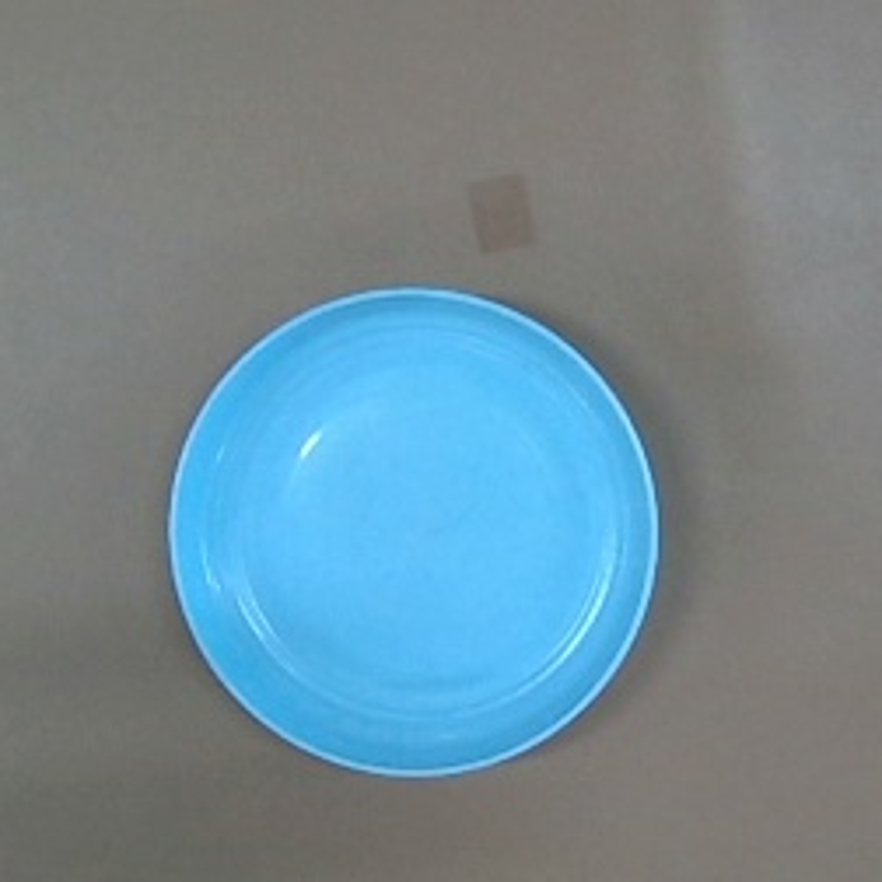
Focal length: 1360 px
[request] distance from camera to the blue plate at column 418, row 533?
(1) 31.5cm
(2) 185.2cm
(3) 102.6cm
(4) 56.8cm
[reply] 4
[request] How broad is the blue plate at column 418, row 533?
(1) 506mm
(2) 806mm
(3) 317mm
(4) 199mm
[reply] 4
